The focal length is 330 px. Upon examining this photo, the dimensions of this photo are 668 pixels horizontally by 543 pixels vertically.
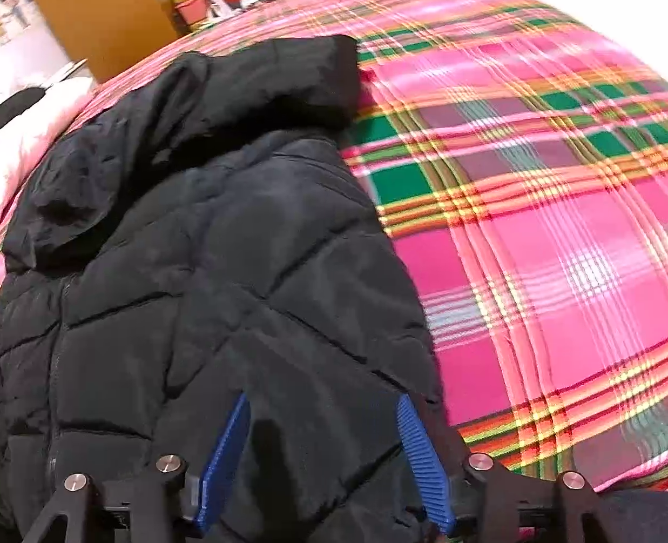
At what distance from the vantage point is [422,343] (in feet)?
0.423

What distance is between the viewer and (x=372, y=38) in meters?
0.401

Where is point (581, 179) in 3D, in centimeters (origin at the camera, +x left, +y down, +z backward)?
(-17.5, -7.2, -18.2)

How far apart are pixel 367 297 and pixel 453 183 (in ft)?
0.391

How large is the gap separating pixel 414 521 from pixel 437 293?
111 millimetres

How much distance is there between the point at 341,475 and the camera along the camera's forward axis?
0.106 meters

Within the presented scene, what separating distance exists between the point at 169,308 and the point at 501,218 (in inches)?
7.70

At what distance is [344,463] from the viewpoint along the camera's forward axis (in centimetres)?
10.8

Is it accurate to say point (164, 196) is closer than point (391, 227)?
No

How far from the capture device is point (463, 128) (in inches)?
9.24

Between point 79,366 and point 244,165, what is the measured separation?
0.175 metres

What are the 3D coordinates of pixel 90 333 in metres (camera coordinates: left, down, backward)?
(0.157, 0.035, -0.170)

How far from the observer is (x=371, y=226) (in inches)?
6.47

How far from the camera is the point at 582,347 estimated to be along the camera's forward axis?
13.0cm

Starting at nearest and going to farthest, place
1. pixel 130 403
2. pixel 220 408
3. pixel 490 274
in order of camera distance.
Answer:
pixel 220 408 → pixel 130 403 → pixel 490 274

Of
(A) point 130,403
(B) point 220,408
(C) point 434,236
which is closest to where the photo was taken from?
(B) point 220,408

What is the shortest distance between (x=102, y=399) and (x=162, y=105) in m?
0.240

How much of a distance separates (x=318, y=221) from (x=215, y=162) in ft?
0.416

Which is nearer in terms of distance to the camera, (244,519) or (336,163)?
(244,519)

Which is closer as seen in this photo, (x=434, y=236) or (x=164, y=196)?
(x=434, y=236)

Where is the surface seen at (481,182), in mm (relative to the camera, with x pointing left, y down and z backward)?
(-97, -61, -200)

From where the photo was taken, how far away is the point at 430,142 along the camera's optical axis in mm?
233

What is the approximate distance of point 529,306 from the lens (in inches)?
5.89
